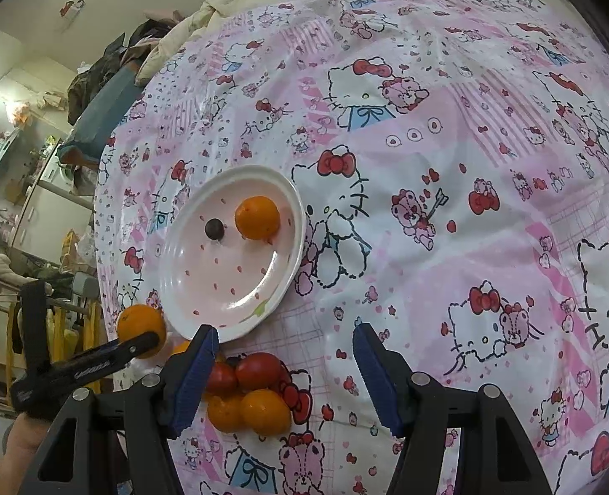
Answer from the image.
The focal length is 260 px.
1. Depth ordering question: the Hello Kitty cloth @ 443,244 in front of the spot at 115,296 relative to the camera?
yes
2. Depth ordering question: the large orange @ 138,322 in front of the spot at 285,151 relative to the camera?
yes
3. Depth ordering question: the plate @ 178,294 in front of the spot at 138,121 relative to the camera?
yes
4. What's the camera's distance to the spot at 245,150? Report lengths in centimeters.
31.4cm
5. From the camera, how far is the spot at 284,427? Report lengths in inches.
6.7in
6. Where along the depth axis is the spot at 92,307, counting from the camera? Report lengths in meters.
1.117m
